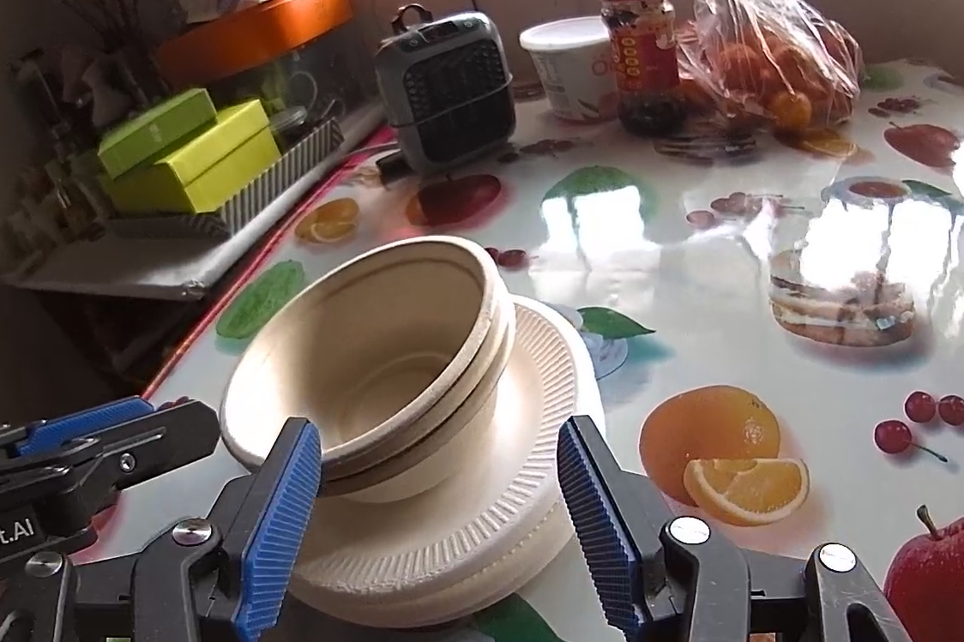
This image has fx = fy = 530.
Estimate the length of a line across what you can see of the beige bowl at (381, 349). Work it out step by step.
Real size ≈ 12.3 cm
Edge pixels: (231, 452), (497, 272)
Size in the image = √((497 − 231)² + (452 − 272)²) = 321 px
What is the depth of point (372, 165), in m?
0.55
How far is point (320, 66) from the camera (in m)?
0.70
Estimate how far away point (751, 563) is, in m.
0.07
